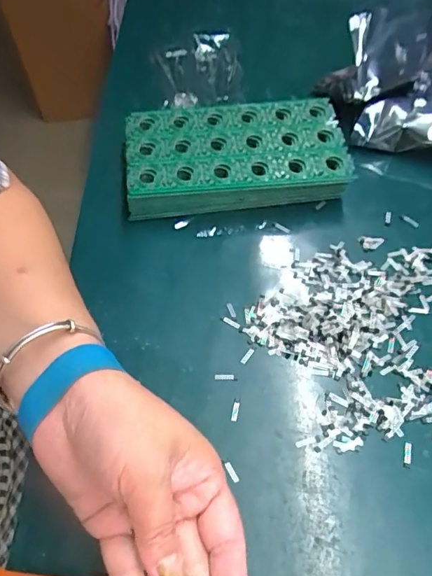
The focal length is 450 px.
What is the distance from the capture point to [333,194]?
450 millimetres

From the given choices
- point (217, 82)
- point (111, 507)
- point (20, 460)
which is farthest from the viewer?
point (217, 82)

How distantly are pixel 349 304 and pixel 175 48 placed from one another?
0.426 metres

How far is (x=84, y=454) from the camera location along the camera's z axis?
20.1cm

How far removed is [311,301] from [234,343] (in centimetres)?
7.3

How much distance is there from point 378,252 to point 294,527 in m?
0.246

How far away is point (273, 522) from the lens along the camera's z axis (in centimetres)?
27.7

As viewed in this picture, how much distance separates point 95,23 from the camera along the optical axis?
53.66 inches

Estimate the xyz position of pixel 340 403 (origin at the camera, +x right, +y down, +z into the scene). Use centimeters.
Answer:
(9.0, 8.5, 32.6)

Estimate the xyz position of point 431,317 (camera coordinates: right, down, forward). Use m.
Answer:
(0.170, 0.025, 0.372)

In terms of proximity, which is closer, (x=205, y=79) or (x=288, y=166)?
(x=288, y=166)

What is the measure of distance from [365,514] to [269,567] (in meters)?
0.070

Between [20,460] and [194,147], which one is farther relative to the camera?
[194,147]

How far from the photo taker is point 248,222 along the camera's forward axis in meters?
0.436

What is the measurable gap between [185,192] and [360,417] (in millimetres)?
242

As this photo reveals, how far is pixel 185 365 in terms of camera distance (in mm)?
348

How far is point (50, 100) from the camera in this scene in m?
1.615

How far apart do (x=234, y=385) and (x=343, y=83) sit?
1.203ft

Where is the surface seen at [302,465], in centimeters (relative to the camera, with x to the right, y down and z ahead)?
(5.9, 12.1, 29.8)

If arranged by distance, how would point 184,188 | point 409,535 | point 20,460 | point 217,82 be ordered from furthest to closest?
point 217,82 > point 184,188 > point 20,460 > point 409,535

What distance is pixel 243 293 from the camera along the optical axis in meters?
0.388

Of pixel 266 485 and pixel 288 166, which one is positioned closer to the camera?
pixel 266 485

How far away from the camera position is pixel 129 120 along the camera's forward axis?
18.77 inches
